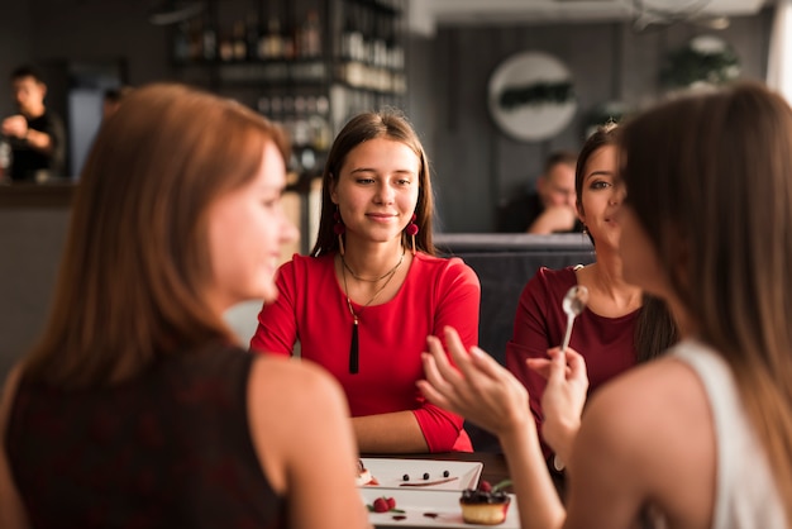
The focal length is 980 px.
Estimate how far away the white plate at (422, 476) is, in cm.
182.6
